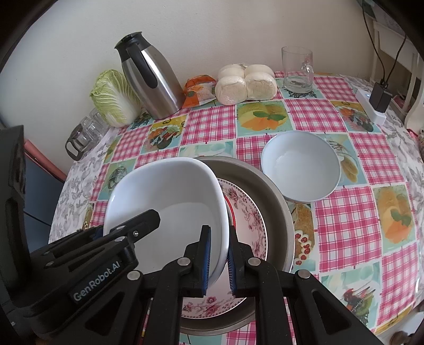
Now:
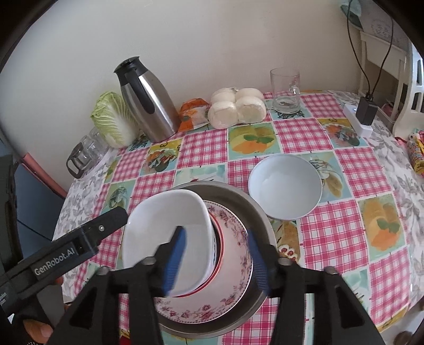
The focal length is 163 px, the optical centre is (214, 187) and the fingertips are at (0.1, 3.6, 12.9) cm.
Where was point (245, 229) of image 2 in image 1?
[258, 210]
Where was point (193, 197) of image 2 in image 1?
[201, 168]
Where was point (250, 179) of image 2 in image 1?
[262, 156]
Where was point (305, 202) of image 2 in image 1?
[323, 184]
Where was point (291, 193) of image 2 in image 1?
[306, 173]
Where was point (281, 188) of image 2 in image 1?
[296, 167]
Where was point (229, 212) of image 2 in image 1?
[240, 191]
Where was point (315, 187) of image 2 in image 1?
[333, 168]
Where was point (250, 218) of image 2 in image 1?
[264, 198]
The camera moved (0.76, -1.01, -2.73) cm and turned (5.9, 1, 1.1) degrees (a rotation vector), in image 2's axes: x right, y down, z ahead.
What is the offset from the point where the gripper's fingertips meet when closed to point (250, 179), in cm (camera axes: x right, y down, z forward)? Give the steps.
Same point in image 1: (262, 156)
Lens distortion: small
Corrected for the turn = (262, 156) rotated by (-5.9, -1, -1.1) degrees = (258, 172)
Shift in x = 258 − 250 = 8 px, too small to triangulate
Estimated depth ≈ 24.2 cm
Right of the camera = (x − centre x) × depth ÷ focal length = (250 − 214) × 24.2 ÷ 163 = 5.3 cm
Down from the camera = (y − centre y) × depth ÷ focal length = (179 − 187) × 24.2 ÷ 163 = -1.2 cm
Offset = (right, down, depth) − fingertips = (5.3, -1.2, 24.2) − (0.1, 3.6, 12.9) = (5.2, -4.8, 11.3) cm
Is that point where the fingertips would close? no
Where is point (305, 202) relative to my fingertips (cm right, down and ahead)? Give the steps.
Same point in image 1: (323, 184)
Lens distortion: too large to triangulate
Estimated depth ≈ 21.8 cm
Right of the camera ≈ 13.6 cm
Down from the camera ≈ 2.4 cm
Offset = (right, down, depth) − fingertips = (13.6, 2.4, 21.8) − (0.1, 3.6, 12.9) = (13.5, -1.2, 8.9) cm
Is that point where the fingertips would close? no
